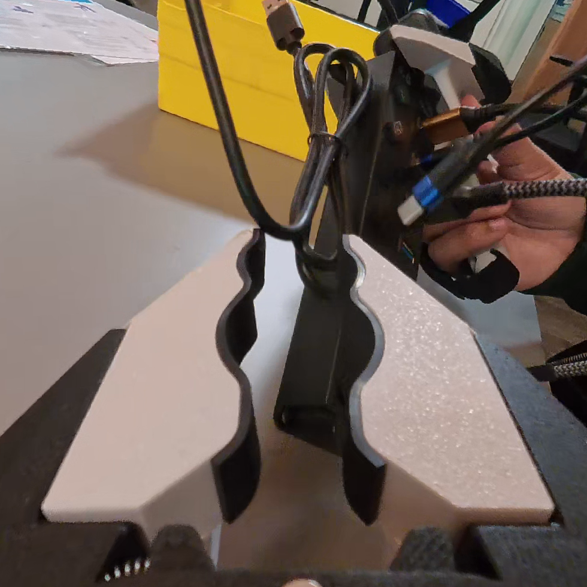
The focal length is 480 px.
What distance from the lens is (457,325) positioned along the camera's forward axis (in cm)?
9.6

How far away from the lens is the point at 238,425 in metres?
0.08

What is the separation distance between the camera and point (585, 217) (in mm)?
285

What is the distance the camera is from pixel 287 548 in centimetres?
17.6

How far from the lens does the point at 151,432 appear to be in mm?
75

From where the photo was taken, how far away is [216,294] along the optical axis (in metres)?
0.10

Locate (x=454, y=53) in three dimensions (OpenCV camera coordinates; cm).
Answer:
(7.3, -10.9, 21.2)

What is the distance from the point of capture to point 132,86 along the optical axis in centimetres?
48.6

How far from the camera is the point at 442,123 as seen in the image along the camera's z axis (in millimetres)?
214

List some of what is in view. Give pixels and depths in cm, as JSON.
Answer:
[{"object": "black hub", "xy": [317, 367], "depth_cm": 15.4}, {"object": "yellow bin", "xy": [233, 56], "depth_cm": 40.3}, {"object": "free USB plug", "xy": [283, 12], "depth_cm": 19.0}, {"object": "blue-tipped plug", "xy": [420, 199], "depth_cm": 19.0}]

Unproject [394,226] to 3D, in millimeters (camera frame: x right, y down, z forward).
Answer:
(41, -27, 192)
